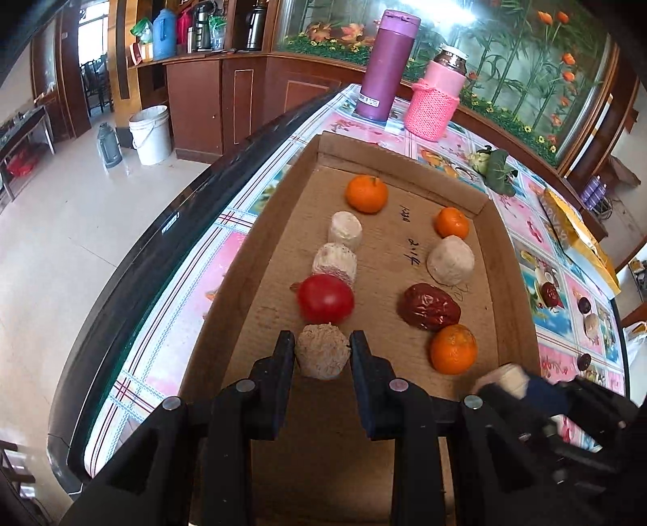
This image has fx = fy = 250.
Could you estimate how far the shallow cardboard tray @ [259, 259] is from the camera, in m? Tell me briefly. In this image, the depth of the shallow cardboard tray @ [259, 259] is roughly 0.151 metres.
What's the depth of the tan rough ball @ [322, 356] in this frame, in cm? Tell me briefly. The depth of the tan rough ball @ [322, 356] is 11.2 centimetres.
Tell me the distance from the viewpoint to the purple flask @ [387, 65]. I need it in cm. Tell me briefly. From the viewpoint of this photo, the purple flask @ [387, 65] is 28.8 centimetres away.
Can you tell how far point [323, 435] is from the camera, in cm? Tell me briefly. Relative to the camera, point [323, 435] sits at a depth of 11.2 centimetres.
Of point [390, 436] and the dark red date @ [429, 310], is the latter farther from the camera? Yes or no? Yes
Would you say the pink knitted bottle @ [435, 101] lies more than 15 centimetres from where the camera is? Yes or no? Yes
